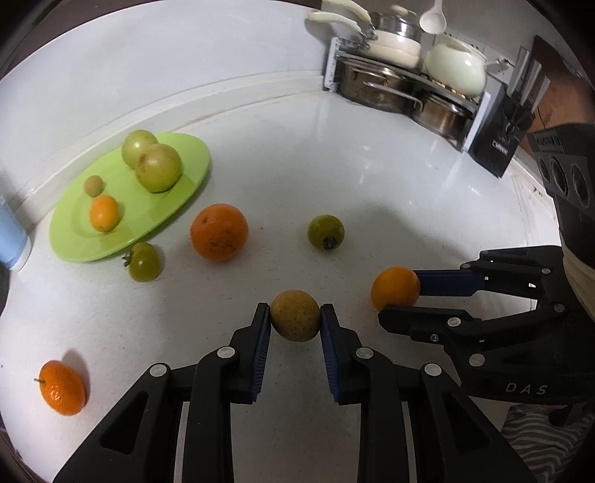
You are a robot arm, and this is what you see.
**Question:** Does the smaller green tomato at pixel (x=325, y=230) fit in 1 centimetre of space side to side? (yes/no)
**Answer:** No

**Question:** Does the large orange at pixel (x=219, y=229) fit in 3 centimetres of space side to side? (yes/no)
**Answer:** No

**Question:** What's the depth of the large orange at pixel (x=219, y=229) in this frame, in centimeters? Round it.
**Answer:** 14 centimetres

